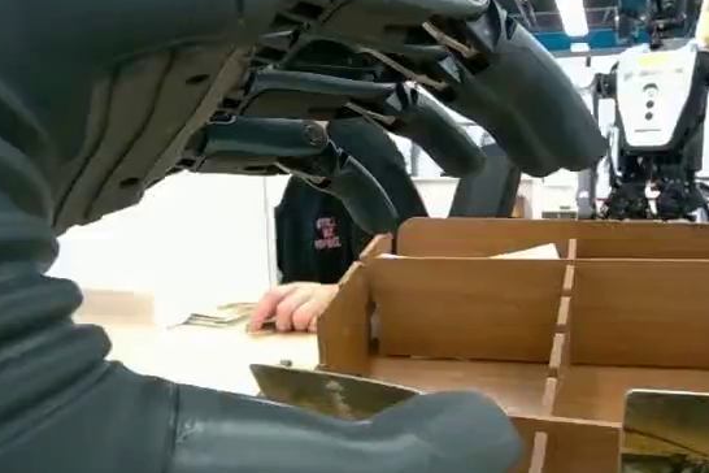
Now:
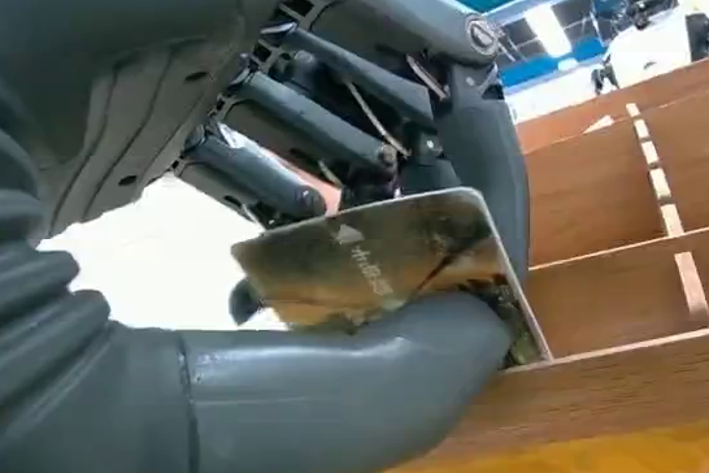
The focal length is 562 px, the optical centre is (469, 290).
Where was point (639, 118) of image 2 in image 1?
[571, 263]
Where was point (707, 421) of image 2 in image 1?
out of view
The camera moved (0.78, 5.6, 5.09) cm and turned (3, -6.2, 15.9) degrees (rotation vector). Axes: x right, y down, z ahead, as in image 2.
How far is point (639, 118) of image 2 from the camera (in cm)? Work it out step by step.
In image 1: (571, 263)
Lens distortion: small
With the camera's turn undone = (571, 263) rotated by (-3, 6.2, -15.9) degrees = (627, 256)
Shift in y = 256 - 118 = 138 px
Pixels from centre = 256 - 290 = -34 px
Depth = (focal length · move down - pixels from centre · move ahead) / shift = (562 · 5.6 - (-34) · 5.09) / 138 = (3147.2 - (-173.06)) / 138 = 3320.26 / 138 = 24.1 cm
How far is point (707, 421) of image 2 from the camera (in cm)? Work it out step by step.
In image 1: out of view, so can't triangulate
Depth by eye ≈ 10.7 cm
